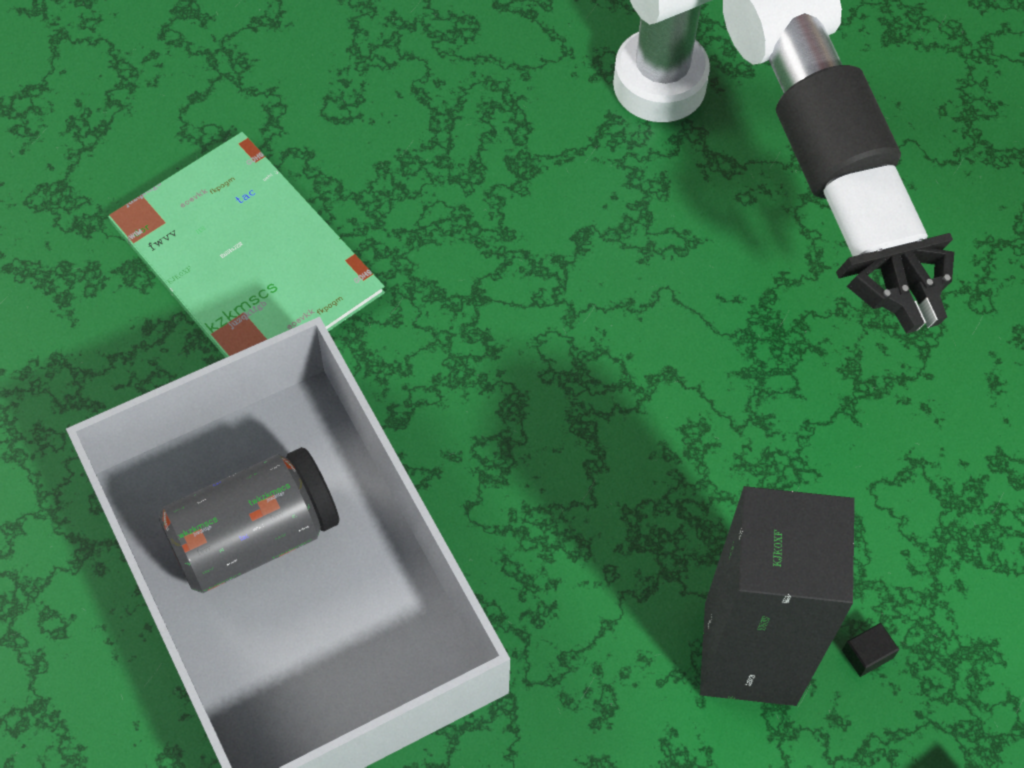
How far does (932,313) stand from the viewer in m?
1.187

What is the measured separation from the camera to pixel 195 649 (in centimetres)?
121.1

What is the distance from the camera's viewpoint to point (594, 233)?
1.385m

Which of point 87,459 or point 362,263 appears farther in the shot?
point 362,263

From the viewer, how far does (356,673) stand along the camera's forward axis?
1.205m

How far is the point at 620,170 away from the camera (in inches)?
55.71

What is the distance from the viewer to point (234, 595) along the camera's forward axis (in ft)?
4.037

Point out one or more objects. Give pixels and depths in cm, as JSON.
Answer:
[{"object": "book", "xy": [244, 249], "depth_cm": 136.1}, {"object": "box", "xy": [777, 594], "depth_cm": 102.0}]

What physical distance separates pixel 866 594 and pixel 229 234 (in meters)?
0.574

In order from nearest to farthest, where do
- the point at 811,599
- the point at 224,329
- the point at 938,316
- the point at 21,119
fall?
1. the point at 811,599
2. the point at 938,316
3. the point at 224,329
4. the point at 21,119

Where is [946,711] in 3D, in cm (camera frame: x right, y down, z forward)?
(30.8, 23.2, 120.2)

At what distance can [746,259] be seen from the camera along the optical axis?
54.17 inches

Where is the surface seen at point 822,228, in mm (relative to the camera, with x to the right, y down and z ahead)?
(255, -128, 1391)

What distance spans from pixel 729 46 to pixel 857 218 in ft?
1.109

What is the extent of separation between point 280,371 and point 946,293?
1.757 ft

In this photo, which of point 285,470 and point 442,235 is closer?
point 285,470

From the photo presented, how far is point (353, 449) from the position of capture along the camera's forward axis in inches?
50.67

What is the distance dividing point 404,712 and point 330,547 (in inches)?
6.87
